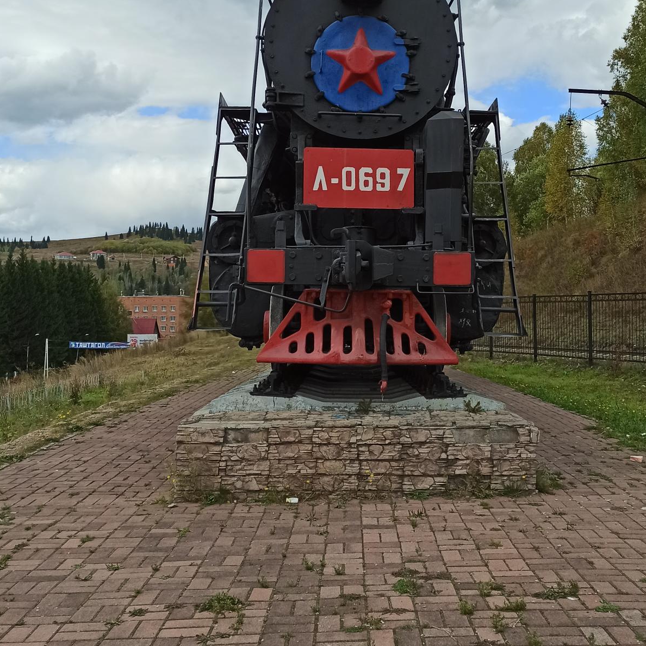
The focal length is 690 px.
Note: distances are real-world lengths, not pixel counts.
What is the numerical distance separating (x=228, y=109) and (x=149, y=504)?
13.6ft

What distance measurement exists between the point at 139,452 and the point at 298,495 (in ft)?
8.94

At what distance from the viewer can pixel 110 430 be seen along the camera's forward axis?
915 cm

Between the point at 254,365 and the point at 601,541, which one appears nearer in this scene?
the point at 601,541

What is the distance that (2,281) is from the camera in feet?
189

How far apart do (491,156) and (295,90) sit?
3497cm

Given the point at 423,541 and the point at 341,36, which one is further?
the point at 341,36

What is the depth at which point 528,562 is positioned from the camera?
4.18 meters

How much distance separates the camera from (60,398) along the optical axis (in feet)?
44.5

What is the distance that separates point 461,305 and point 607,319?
1212 centimetres

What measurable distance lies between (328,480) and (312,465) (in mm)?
171

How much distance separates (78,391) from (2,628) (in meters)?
10.2

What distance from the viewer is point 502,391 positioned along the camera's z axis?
12.6 meters

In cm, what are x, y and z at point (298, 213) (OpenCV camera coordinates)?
(-22, -101, 638)

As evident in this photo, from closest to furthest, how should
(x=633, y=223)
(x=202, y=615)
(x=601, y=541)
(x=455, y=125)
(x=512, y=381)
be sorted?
(x=202, y=615) → (x=601, y=541) → (x=455, y=125) → (x=512, y=381) → (x=633, y=223)

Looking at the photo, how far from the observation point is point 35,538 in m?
4.89

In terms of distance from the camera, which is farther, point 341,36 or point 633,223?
point 633,223

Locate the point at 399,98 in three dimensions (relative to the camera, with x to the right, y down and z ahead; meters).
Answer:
(0.71, -2.09, 6.28)

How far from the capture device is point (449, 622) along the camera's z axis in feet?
11.3

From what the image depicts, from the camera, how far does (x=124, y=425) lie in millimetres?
9520

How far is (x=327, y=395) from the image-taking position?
6549mm

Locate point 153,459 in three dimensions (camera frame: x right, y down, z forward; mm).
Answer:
(-1713, 1373, 7264)

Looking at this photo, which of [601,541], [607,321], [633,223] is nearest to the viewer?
[601,541]
